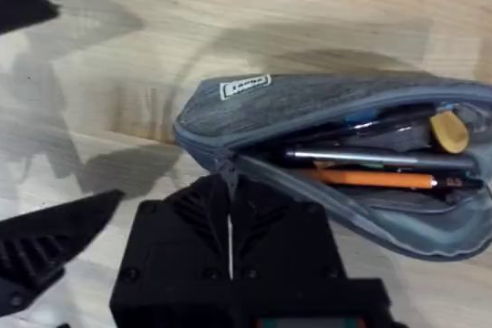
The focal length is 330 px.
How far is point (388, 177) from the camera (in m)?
0.245
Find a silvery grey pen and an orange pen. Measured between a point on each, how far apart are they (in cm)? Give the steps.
Silvery grey pen: at (361, 157), depth ≈ 24.0 cm
Orange pen: at (380, 179), depth ≈ 24.6 cm
Difference across the image ≈ 2.3 cm
Depth difference = 24.6 - 24.0 = 0.6 cm
Straight-line distance = sqrt(difference across the image^2 + depth difference^2) = sqrt(2.3^2 + 0.6^2) = 2.4 cm
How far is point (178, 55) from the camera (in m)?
0.280
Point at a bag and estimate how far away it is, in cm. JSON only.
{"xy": [315, 100], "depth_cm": 18.9}
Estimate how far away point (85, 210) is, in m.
0.171
